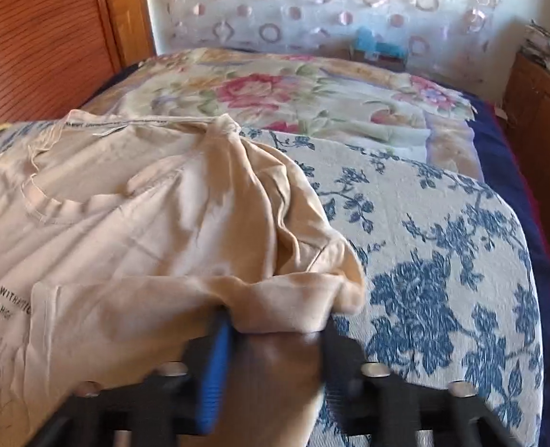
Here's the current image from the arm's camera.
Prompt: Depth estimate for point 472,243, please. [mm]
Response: Approximately 149 mm.

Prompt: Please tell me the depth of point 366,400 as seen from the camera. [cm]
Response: Approximately 6.7 cm.

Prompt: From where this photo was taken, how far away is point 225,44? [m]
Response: Approximately 1.728 m.

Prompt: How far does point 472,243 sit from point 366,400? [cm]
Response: Approximately 13.0 cm.

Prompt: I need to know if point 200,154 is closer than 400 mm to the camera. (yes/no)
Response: Yes.

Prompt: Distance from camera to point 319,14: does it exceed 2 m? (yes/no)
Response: No.

